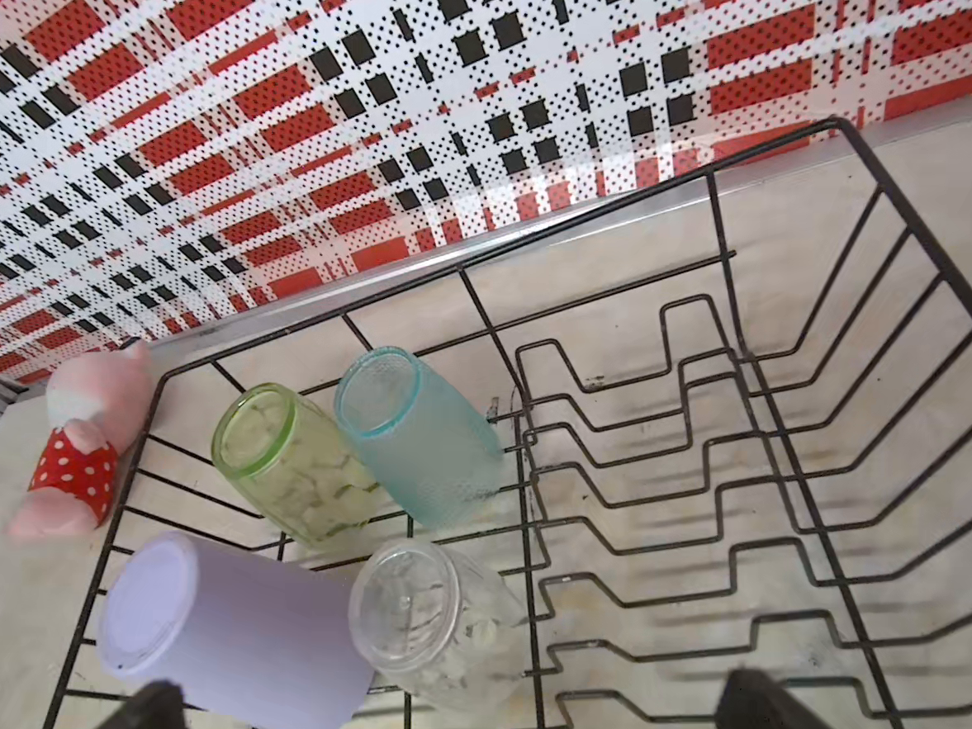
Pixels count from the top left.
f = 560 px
**In a copy of this image mirrored top-to-bottom, is the pale teal frosted tumbler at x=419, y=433 to the left or right of the frosted cup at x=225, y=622?**
Right

**Suppose the pale teal frosted tumbler was accidentally set down in the frosted cup's spot. To return it, should it go left or right in this view?**
Right

